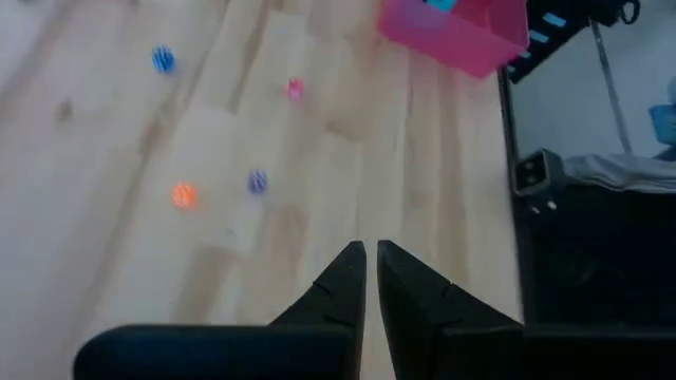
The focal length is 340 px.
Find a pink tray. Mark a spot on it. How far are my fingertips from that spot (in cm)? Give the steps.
Where the fingertips would meet: at (372, 252), depth: about 11.0 cm
Pink tray: at (475, 37), depth: about 40.8 cm
Ahead = object depth - fingertip depth = 40.8 - 11.0 = 29.8 cm
Right of the fingertips: about 15.2 cm
Down from the fingertips: about -20.6 cm
Total distance = sqrt(ahead^2 + right^2 + down^2) = sqrt(29.8^2 + 15.2^2 + (-20.6)^2) = 39.3 cm
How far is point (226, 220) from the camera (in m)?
0.29
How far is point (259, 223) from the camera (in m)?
0.29
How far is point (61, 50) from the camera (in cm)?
29.6
